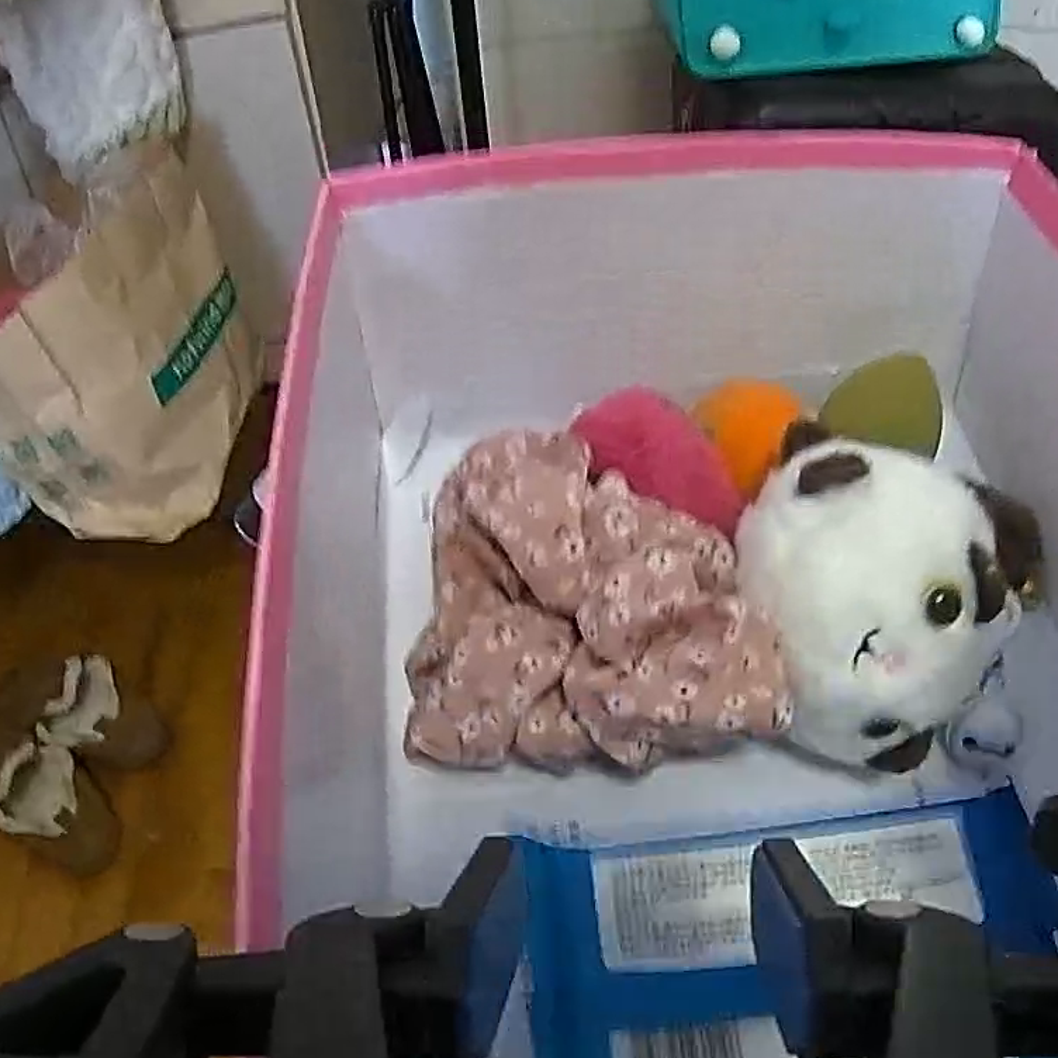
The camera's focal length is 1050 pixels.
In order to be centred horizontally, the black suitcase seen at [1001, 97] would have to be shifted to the left.
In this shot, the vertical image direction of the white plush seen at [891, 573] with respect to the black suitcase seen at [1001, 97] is down.
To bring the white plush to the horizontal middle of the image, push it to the left.
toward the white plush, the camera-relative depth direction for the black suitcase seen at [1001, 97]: closer
